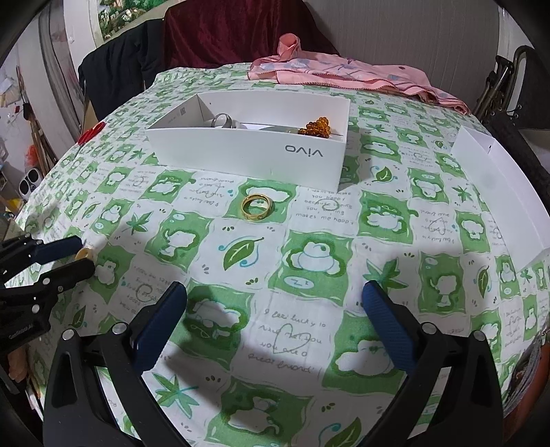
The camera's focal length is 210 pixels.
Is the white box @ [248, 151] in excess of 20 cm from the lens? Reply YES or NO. NO
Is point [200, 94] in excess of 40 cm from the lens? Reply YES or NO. NO
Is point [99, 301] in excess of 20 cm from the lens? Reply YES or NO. NO
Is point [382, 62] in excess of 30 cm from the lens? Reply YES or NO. YES
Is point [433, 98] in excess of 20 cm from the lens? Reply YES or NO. YES
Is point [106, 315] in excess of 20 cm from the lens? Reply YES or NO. NO
